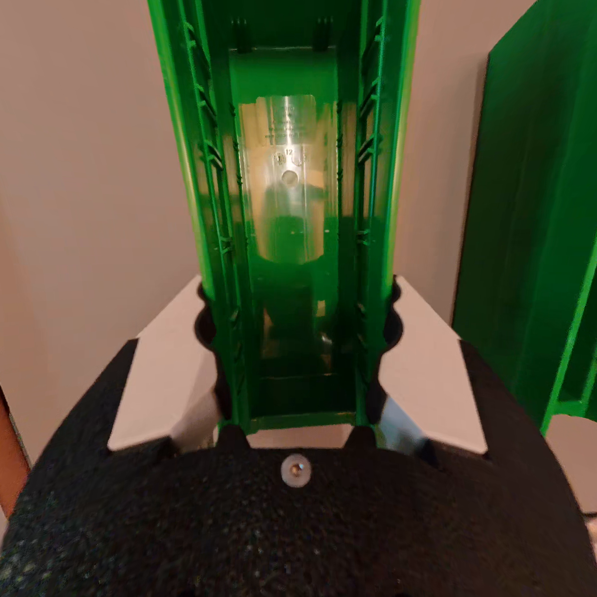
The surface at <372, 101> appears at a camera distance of 12.5 centimeters.
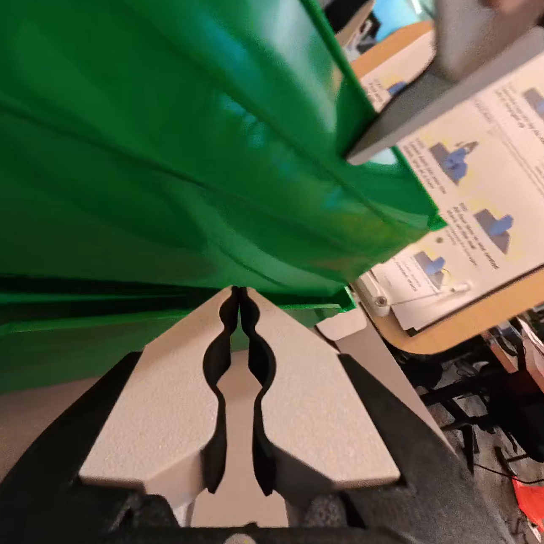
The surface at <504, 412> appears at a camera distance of 198.2 centimeters.
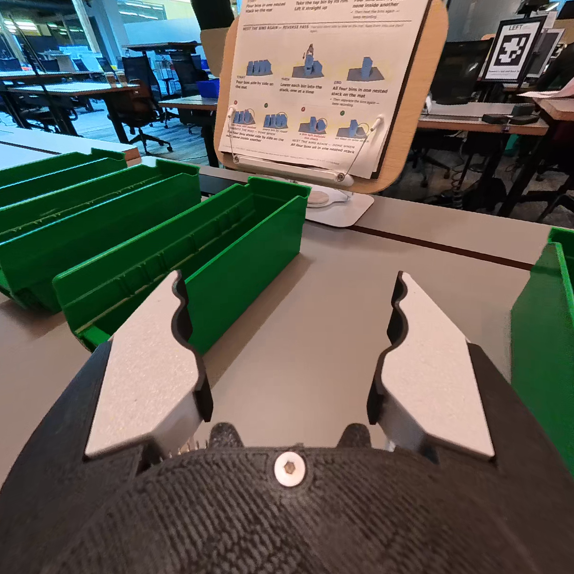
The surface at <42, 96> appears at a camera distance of 286.0 centimeters.
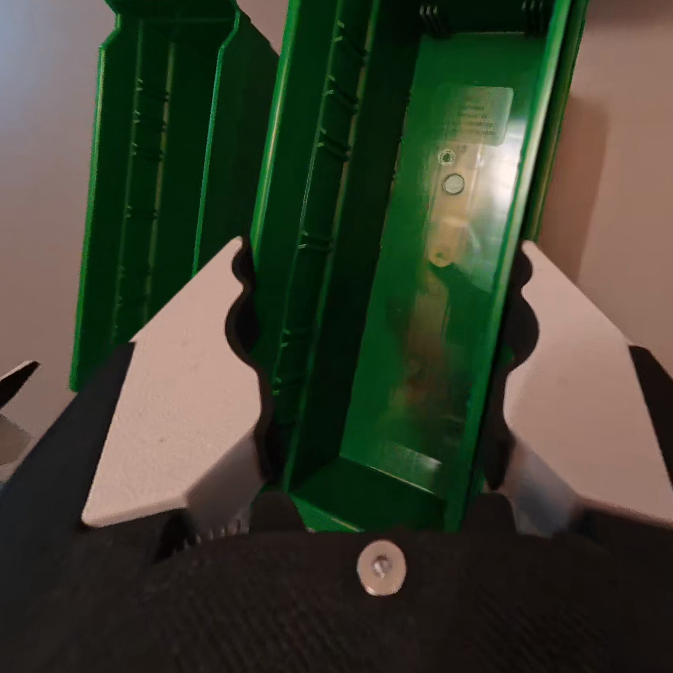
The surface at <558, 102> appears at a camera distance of 12.7 centimeters.
